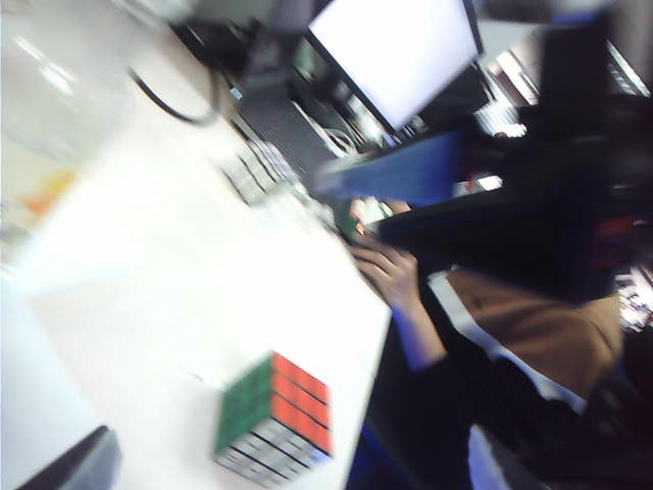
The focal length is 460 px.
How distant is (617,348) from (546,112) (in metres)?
0.626

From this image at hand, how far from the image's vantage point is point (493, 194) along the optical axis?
17.5cm

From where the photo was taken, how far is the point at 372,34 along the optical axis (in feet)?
3.599

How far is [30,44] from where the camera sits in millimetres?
179

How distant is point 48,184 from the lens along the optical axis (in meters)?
0.206

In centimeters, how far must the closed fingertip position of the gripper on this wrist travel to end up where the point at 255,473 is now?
25.2

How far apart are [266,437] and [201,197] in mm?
286

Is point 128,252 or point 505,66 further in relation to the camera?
point 505,66

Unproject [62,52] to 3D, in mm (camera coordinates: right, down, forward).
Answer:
(-106, -76, 181)

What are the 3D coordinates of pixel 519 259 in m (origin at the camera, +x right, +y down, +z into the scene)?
(0.075, 0.006, 0.190)

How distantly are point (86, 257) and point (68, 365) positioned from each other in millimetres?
87

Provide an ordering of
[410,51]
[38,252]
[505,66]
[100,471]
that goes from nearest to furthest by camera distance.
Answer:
[100,471]
[38,252]
[410,51]
[505,66]

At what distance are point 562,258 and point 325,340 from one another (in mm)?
370

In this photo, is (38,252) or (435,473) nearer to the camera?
(38,252)

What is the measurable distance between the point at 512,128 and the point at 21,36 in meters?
0.227

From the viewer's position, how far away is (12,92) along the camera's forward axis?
0.180m

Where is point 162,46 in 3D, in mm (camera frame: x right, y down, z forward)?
(-249, -288, 671)

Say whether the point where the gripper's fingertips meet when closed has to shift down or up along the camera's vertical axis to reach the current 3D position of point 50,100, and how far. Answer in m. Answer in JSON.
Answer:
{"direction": "up", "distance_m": 0.095}

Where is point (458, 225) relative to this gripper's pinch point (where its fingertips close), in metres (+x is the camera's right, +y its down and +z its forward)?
(0.058, -0.046, 0.090)

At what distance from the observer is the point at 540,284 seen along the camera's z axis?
0.607ft

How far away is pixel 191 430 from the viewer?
0.306 metres

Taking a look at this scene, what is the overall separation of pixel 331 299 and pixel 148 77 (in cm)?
35.9

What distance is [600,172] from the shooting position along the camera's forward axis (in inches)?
6.33

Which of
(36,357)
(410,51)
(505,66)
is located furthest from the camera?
(505,66)

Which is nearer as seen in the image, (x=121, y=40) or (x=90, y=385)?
(x=121, y=40)

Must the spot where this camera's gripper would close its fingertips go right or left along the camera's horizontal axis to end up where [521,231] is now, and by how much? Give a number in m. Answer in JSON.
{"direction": "right", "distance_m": 0.084}

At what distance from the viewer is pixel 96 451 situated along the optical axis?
3.31 inches
